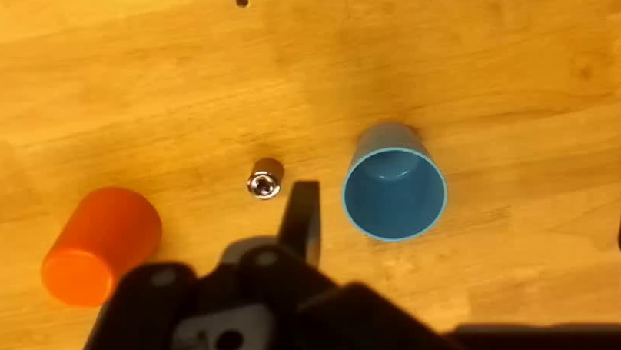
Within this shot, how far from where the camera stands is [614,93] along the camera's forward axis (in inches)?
17.50

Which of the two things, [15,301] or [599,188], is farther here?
[15,301]

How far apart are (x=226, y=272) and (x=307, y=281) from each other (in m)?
0.020

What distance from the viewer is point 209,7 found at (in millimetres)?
448

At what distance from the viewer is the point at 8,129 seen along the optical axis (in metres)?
0.511

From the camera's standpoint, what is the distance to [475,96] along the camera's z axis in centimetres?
45.8

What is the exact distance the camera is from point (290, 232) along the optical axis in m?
0.130

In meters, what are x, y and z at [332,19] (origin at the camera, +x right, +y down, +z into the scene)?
(0.017, -0.123, 0.442)

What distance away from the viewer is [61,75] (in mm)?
485

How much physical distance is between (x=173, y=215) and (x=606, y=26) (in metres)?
0.407

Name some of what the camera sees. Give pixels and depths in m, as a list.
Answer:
- blue cup (394, 198): 0.467 m
- silver cylinder (265, 179): 0.480 m

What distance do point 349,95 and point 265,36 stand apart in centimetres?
8.3

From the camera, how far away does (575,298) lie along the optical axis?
0.536m

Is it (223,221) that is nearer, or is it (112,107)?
(112,107)

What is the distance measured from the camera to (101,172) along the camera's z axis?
20.53 inches

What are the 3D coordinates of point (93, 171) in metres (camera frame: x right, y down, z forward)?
(-0.189, -0.004, 0.521)

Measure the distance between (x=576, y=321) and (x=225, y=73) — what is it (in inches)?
16.22

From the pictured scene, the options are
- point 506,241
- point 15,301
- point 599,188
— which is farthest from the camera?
point 15,301
